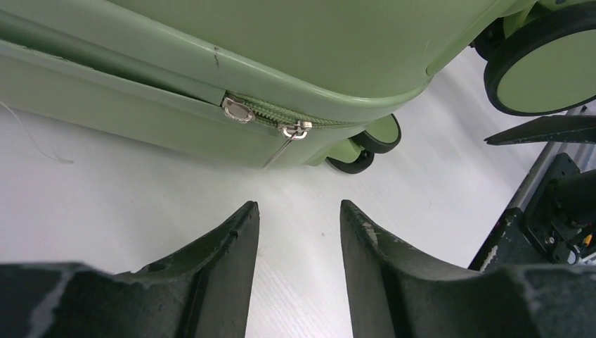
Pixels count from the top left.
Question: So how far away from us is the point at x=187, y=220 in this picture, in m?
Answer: About 0.212 m.

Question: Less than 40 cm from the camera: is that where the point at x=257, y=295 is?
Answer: Yes.

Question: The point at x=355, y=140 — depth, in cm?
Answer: About 24.2 cm.

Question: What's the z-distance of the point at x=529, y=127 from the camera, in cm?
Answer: About 26.5 cm.

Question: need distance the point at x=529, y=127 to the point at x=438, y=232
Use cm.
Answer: About 12.5 cm.

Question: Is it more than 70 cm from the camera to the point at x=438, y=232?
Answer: No.

